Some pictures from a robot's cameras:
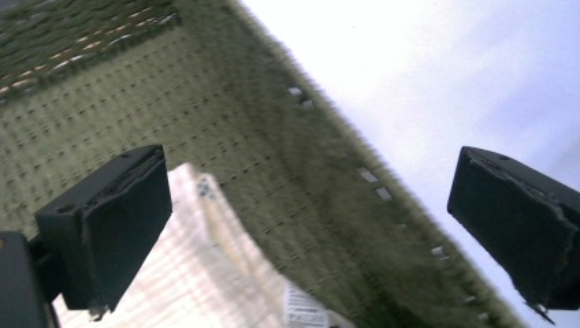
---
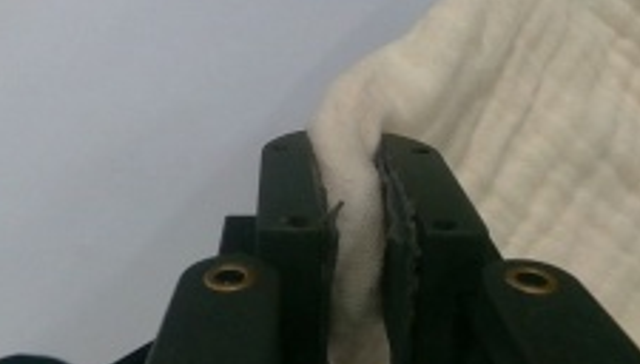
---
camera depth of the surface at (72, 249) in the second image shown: 23.1 cm
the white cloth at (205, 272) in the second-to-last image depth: 18.5 cm
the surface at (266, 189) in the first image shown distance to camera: 22.9 cm
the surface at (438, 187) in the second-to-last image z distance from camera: 23.2 cm
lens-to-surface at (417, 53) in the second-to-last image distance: 28.3 cm
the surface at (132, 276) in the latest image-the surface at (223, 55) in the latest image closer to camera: the surface at (132, 276) in the latest image
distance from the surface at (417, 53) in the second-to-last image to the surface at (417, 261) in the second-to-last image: 22.5 cm
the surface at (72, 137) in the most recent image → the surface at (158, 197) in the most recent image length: 5.2 cm
